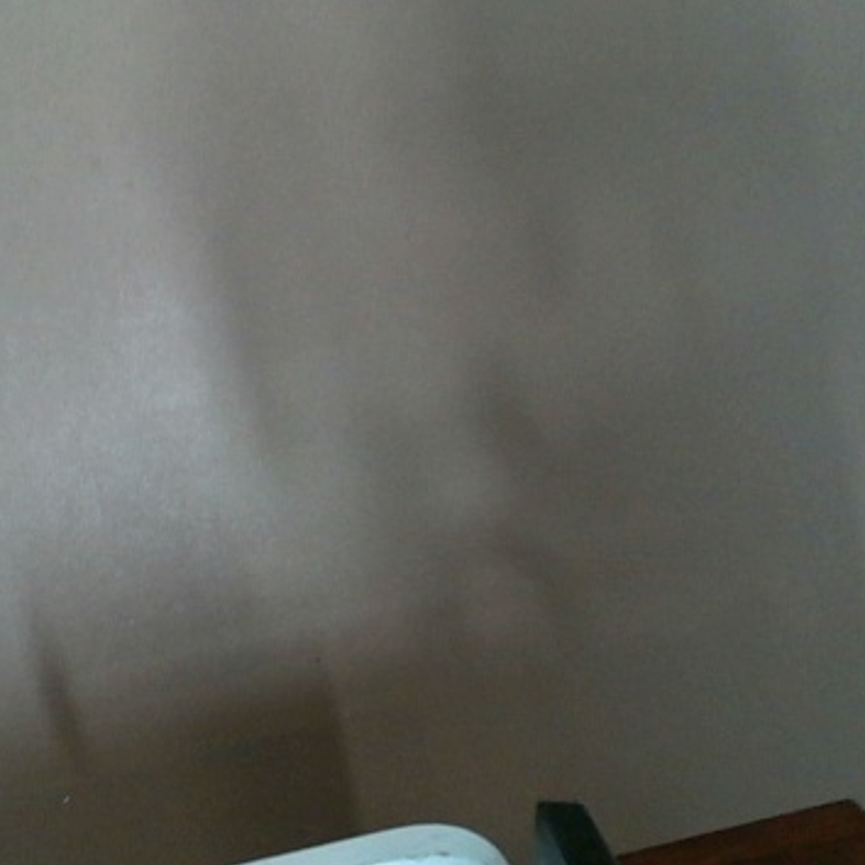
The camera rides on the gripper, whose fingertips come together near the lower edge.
(1) Looking through the gripper camera, what's the vertical distance between the gripper's aim line and the white handle?
Solution: Down: 0.01 meters
(2) Where is the white handle left-right relative to the gripper fingers, and how far?
Solution: Right: 0.03 meters
(3) Could you estimate how far the white handle is from the camera?
Solution: 0.17 meters
